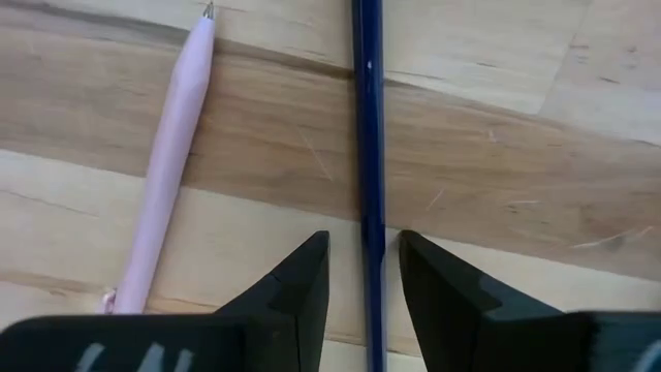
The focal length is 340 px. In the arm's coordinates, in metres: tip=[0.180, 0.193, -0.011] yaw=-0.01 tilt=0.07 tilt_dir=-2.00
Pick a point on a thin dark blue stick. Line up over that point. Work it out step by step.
Thin dark blue stick: at (368, 39)
Spot straight below the gripper: (369, 243)
Error right in the picture ≈ -0.004 m
Error up in the picture ≈ 0.061 m
Picture right, in the arm's axes = (cos(yaw), sin(yaw)) = (cos(-0.01), sin(-0.01)) = (1.000, -0.010)
Picture up, in the arm's axes = (-sin(yaw), cos(yaw)) = (0.010, 1.000)
Move = error right × picture right + error up × picture up = -0.004 × (1.000, -0.010) + 0.061 × (0.010, 1.000) = (-0.003, 0.061) m
Target = tip + move = (0.180, 0.193) + (-0.003, 0.061) = (0.177, 0.254) m
Length of the move = √((-0.003)² + 0.061²) = 0.061 m
Lined up already (within 0.02 m)? 0.061 ≥ 0.02, so no
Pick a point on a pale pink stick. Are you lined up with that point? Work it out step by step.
Pale pink stick: at (189, 81)
Spot straight below the gripper: (369, 243)
Error right in the picture ≈ -0.051 m
Error up in the picture ≈ 0.050 m
Picture right, in the arm's axes = (cos(yaw), sin(yaw)) = (cos(-0.01), sin(-0.01)) = (1.000, -0.010)
Picture up, in the arm's axes = (-sin(yaw), cos(yaw)) = (0.010, 1.000)
Move = error right × picture right + error up × picture up = -0.051 × (1.000, -0.010) + 0.050 × (0.010, 1.000) = (-0.050, 0.051) m
Target = tip + move = (0.180, 0.193) + (-0.050, 0.051) = (0.130, 0.244) m
Length of the move = √((-0.050)² + 0.051²) = 0.071 m
Lined up (within 0.02 m)? 0.071 ≥ 0.02, so no
